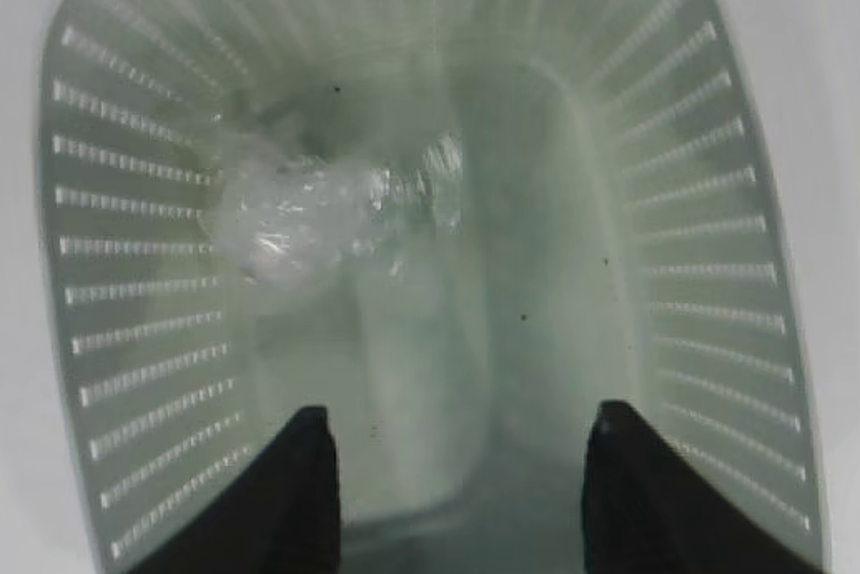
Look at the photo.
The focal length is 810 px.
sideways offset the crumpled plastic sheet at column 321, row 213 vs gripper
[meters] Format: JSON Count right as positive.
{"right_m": -0.04}
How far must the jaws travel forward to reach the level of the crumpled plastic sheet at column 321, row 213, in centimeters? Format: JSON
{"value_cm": 15}
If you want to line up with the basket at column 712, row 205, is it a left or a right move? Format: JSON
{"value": "right"}
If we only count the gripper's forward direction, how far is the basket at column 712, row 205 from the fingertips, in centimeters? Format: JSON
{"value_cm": 10}
